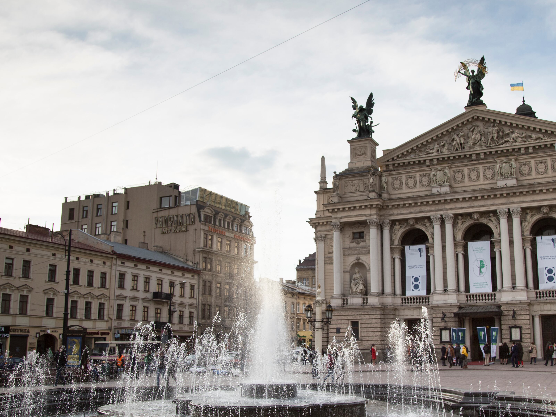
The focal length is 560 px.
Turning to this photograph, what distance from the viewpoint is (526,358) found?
39.5 meters

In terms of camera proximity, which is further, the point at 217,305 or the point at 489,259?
the point at 217,305

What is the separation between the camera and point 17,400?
717 inches

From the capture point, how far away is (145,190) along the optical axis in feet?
242

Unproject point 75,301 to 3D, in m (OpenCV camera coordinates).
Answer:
(-17.02, 7.90, 48.09)

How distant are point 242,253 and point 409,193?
33.1 metres

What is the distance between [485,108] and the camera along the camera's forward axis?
46.7 m

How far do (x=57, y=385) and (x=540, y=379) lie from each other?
2090cm

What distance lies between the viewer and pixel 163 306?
190 feet

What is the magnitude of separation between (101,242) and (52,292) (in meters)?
8.46

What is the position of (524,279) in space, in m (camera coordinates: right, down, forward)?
(19.42, 5.60, 42.42)

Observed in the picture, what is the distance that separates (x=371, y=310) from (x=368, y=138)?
15809 mm

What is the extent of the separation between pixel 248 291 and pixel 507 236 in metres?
40.2

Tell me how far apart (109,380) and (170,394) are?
809 cm

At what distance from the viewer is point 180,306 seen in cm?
6072

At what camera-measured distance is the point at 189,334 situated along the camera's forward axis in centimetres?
6189

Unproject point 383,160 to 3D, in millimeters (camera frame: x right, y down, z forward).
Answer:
(9561, -4263, 49916)

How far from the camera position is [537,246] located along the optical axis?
42679mm

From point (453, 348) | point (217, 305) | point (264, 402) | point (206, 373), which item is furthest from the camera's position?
point (217, 305)

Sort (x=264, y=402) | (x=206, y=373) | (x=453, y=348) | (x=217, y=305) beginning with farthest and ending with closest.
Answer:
(x=217, y=305) > (x=453, y=348) > (x=206, y=373) > (x=264, y=402)

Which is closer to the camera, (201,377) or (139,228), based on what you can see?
(201,377)

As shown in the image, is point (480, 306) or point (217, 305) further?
point (217, 305)

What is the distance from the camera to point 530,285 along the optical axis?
42272mm
